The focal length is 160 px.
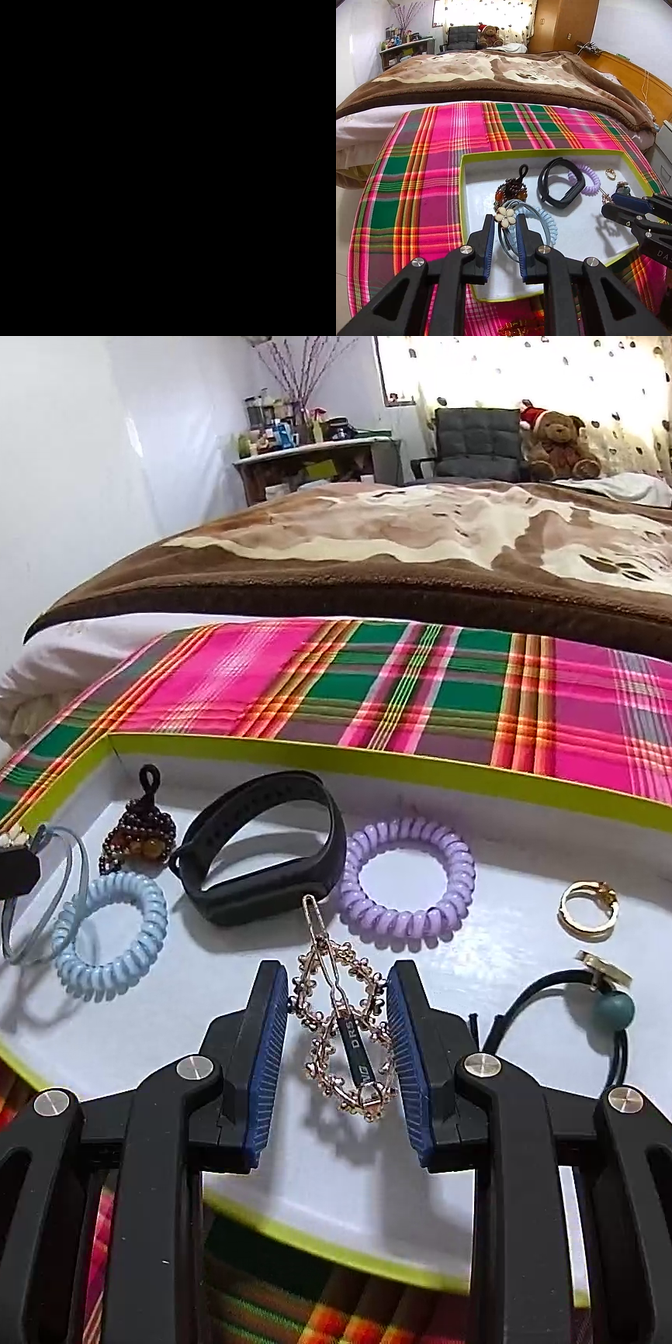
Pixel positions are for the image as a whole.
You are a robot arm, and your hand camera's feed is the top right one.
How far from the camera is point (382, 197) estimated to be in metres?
0.155

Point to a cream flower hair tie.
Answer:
[504,218]

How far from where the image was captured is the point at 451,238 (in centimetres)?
14.2

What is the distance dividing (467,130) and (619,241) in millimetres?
287

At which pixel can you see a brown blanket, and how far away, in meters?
(481,75), 0.658 meters

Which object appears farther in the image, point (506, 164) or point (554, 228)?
point (506, 164)

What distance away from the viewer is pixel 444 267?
58 mm

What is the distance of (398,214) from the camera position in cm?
14.6

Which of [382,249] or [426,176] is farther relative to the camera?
[426,176]

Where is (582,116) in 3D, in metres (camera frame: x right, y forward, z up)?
(0.202, 0.363, 0.137)

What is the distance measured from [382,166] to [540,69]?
1152mm

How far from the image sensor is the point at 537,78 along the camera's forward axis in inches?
31.76

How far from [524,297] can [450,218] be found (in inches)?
4.26

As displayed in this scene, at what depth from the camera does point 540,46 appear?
1.647 m

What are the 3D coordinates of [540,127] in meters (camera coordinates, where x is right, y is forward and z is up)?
(0.070, 0.296, 0.079)

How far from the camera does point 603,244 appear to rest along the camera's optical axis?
0.147 metres

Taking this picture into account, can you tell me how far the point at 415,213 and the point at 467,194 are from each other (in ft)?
0.215

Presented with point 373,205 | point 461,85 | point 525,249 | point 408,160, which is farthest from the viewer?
point 461,85

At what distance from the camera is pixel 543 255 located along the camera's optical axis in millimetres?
68
